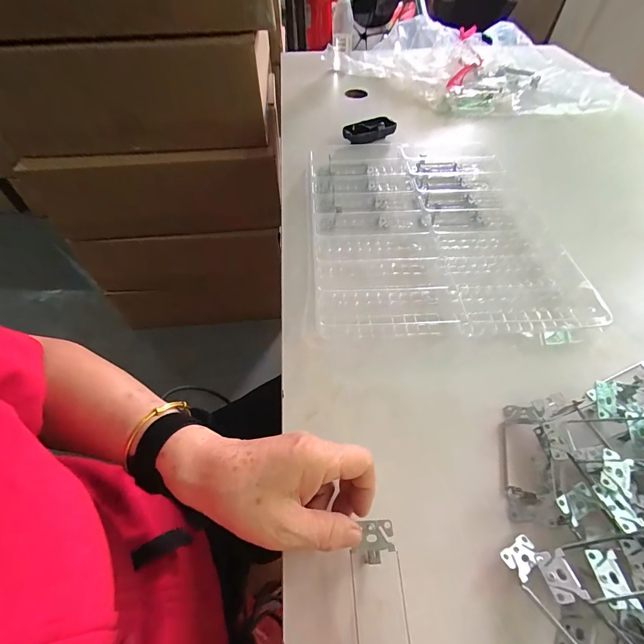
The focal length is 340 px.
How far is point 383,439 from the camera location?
33.4cm

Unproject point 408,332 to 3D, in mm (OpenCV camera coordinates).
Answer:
(102, 13, 395)

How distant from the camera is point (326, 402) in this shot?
0.354 meters

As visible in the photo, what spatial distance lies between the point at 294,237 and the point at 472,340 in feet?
1.013

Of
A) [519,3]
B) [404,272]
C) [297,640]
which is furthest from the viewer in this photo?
[519,3]

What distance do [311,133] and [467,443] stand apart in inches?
34.36

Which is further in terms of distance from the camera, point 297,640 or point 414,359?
point 414,359

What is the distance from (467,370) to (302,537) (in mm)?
245

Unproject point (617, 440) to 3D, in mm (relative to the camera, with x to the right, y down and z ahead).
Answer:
(281, 113, 318)

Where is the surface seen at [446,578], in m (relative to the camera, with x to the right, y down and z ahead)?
(0.097, 0.200, 0.261)

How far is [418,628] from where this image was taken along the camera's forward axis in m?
0.244

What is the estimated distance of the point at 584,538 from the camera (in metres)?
0.254

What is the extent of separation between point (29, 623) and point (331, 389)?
0.263 metres

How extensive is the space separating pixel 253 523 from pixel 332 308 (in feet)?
0.835

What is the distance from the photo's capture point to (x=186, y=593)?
307 mm

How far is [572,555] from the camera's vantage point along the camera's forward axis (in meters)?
0.264

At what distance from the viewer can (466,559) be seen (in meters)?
0.269

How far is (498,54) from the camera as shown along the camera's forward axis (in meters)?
0.924

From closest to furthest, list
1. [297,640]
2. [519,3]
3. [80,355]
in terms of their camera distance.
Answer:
[297,640]
[80,355]
[519,3]

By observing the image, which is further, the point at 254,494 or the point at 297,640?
the point at 297,640

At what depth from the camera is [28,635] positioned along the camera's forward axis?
154 millimetres

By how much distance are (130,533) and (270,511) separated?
0.181 meters

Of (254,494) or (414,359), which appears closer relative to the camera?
(254,494)
